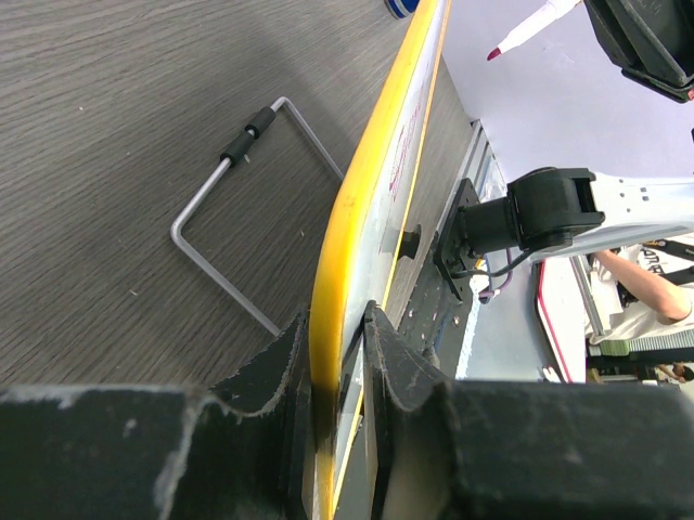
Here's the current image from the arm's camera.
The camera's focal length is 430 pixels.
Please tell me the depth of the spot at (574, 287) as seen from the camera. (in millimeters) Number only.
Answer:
1083
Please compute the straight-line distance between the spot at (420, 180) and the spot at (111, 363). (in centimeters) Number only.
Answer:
38
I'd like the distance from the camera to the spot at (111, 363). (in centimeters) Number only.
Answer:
18
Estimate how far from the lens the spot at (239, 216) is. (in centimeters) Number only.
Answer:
25
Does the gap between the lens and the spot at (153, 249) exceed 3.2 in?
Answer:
Yes.
